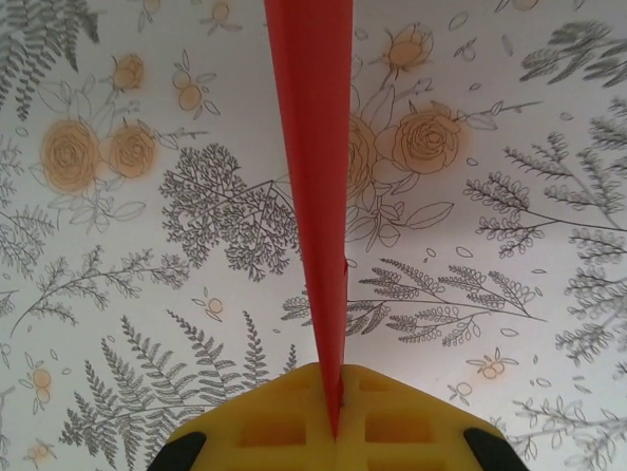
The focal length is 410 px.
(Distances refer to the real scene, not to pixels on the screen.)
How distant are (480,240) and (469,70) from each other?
0.069 m

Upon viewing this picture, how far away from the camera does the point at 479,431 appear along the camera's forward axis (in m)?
0.061

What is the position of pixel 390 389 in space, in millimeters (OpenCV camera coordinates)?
(14, 29, 76)

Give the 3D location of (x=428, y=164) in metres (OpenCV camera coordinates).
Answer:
(0.048, -0.030, 0.170)

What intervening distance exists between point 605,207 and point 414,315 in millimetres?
84

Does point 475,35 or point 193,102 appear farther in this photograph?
point 193,102

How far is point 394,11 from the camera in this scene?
170 mm

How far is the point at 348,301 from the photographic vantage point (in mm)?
184

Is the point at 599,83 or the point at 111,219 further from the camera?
the point at 111,219

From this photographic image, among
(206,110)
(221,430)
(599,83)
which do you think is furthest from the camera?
(206,110)

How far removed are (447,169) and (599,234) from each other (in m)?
0.062

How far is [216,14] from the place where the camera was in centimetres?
19.4

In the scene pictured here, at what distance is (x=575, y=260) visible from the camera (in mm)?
155

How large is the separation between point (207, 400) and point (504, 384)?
14.1 centimetres

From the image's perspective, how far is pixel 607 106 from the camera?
0.149 meters

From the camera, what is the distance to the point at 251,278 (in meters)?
0.197

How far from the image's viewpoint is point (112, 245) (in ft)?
0.725

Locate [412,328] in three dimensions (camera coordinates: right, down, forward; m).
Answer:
(0.043, 0.040, 0.176)

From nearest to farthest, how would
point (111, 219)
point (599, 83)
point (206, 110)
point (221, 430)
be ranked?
point (221, 430), point (599, 83), point (206, 110), point (111, 219)

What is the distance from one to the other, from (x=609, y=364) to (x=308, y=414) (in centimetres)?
14.4

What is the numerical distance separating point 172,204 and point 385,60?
0.401 ft

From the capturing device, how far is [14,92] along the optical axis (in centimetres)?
23.5

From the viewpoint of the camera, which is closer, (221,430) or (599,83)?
(221,430)
